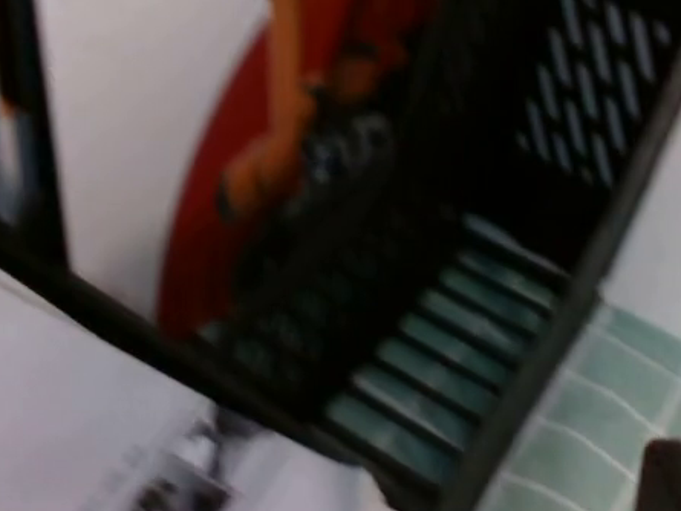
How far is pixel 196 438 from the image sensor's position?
9.69 inches

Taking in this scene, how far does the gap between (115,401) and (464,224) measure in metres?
0.31

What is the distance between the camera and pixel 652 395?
46.8cm

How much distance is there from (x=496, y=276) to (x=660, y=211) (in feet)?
0.31

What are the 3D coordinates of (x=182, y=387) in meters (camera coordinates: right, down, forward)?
(-0.045, 0.038, 0.262)

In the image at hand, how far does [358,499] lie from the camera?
0.761ft

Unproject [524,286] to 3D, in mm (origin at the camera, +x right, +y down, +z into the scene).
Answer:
(99, 17, 499)

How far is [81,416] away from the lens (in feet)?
0.81

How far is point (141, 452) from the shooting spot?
24.1 centimetres

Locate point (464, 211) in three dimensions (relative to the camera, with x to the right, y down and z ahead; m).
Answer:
(0.069, -0.025, 0.518)

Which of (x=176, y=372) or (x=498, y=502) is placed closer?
(x=176, y=372)

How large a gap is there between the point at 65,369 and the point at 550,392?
0.26m

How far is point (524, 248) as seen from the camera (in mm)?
519

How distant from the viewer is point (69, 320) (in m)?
0.28

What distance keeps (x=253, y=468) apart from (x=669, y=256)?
294mm

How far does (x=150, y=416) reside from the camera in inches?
9.82

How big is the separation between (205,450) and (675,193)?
29.2 cm

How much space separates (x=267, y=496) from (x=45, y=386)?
71 mm

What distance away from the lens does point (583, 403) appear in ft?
1.48
